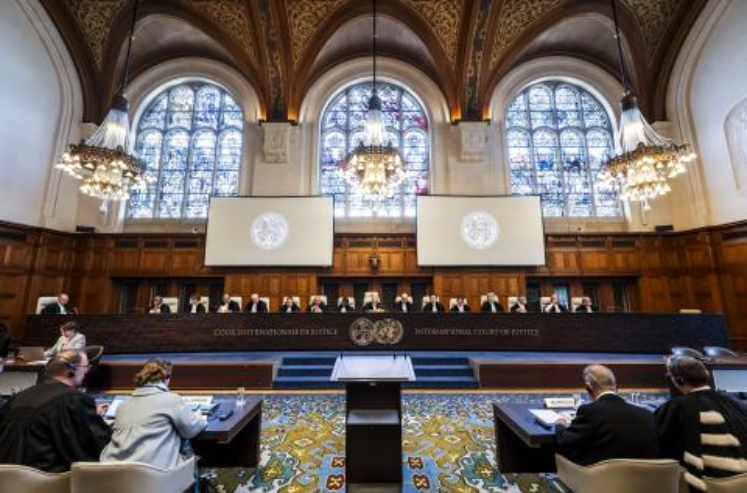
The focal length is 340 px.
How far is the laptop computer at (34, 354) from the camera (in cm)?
472.7
